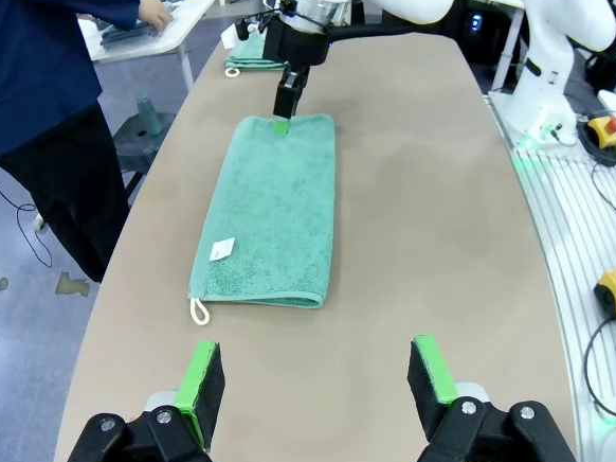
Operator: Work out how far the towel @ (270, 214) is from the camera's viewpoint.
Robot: 20.4 in
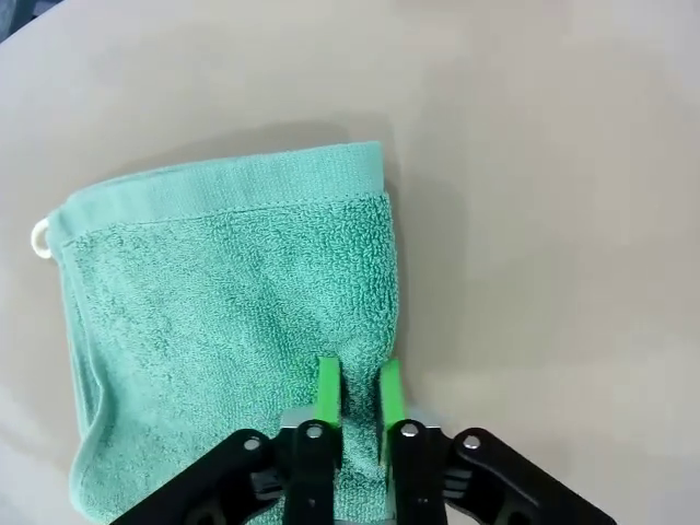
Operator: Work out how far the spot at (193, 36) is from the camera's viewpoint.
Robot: 6.1 in
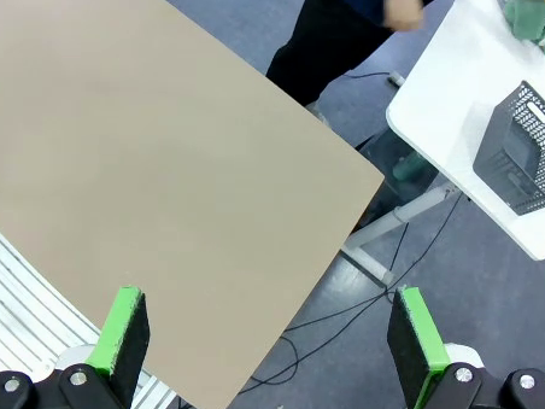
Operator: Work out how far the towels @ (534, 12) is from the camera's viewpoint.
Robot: 46.4 in
